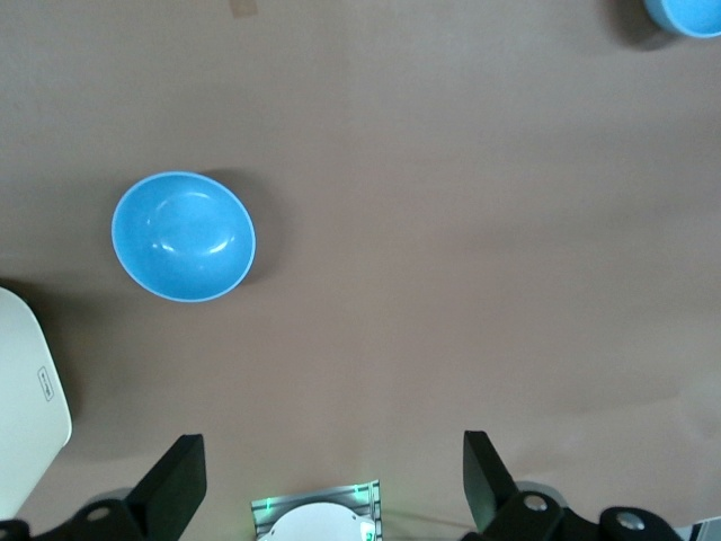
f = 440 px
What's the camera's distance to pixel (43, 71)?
405 mm
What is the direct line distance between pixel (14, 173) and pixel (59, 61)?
121 mm
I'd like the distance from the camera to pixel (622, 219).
566 mm
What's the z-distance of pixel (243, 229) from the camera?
456 mm
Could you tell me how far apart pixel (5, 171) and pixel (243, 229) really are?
240 mm
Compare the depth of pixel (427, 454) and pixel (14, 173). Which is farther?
Pixel (427, 454)
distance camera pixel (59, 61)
404 mm
